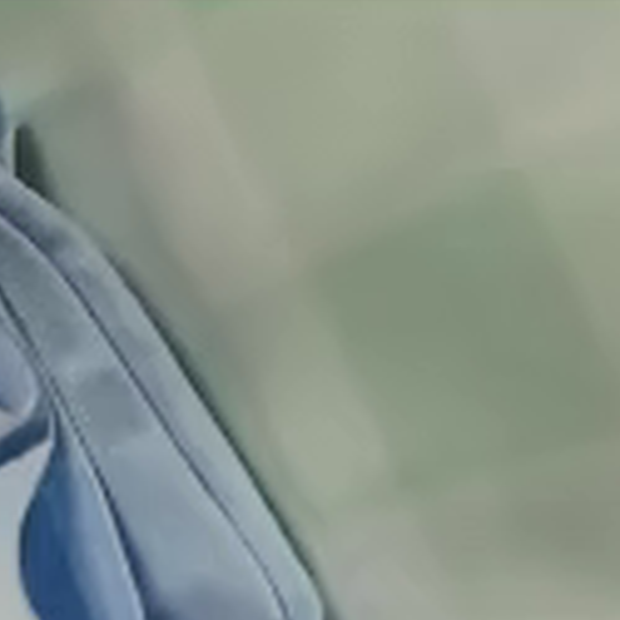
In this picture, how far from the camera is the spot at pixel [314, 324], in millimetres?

Its depth is about 185 mm.

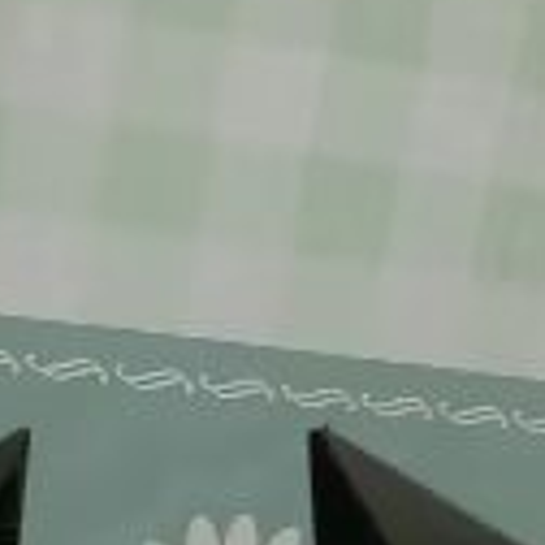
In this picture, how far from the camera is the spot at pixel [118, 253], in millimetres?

Its depth is about 393 mm.

